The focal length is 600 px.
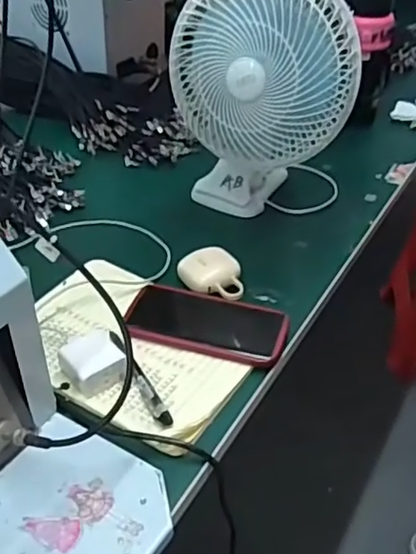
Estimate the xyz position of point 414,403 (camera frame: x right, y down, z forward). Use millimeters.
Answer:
(537, 330, 1557)

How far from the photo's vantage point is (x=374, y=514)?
1.328m

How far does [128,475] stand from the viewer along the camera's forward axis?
47.2 centimetres

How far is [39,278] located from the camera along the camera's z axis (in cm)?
69.9

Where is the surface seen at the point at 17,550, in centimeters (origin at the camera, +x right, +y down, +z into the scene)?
(-13.9, 19.9, 42.1)

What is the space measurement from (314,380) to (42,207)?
0.893 metres

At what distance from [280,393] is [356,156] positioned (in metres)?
0.666

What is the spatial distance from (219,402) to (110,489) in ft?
0.436

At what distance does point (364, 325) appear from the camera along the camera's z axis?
1631 mm

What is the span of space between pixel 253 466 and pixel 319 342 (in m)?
0.362

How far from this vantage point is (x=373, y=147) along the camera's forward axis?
0.990 meters

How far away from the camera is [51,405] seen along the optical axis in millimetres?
518

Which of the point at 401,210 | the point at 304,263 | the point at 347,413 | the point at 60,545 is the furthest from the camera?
the point at 401,210

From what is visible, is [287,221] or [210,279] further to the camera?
[287,221]

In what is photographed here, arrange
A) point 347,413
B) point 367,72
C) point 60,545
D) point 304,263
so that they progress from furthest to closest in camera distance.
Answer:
1. point 347,413
2. point 367,72
3. point 304,263
4. point 60,545

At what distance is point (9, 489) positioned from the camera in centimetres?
46.1

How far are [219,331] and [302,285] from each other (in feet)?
0.832

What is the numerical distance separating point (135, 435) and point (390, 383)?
1287 mm

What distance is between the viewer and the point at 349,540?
51.19 inches

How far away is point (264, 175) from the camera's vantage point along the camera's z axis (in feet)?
2.803

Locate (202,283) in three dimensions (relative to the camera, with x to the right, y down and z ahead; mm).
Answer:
(-6, 7, 669)

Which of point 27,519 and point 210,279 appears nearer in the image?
point 27,519

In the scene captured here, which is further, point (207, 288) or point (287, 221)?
point (287, 221)
